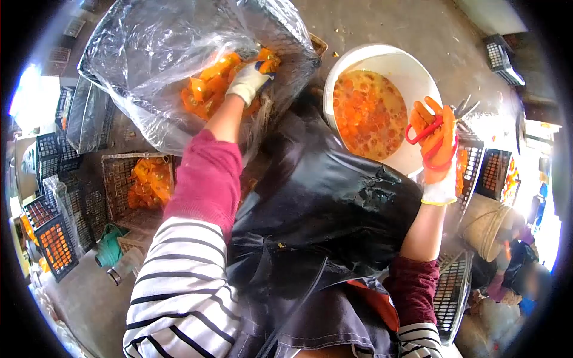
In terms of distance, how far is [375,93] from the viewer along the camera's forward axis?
1.511ft

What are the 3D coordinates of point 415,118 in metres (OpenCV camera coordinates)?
(0.236, -0.104, 0.269)

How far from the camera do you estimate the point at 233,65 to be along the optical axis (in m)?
0.441

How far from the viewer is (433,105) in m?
0.249

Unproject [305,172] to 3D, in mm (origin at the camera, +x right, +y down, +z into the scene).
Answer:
(26, -2, 270)

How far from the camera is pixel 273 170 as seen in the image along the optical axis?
0.949 feet

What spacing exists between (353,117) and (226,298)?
49.9cm

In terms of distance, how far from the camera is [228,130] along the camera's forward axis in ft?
0.969

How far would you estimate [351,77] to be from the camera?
1.490 feet

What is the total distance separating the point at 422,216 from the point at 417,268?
0.094 meters

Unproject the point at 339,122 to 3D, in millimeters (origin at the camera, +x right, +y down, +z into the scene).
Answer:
(142, -142, 474)

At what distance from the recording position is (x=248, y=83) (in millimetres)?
353

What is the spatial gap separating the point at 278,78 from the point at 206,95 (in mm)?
184

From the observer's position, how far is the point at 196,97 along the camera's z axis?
0.369 meters

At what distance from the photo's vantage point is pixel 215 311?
0.323ft
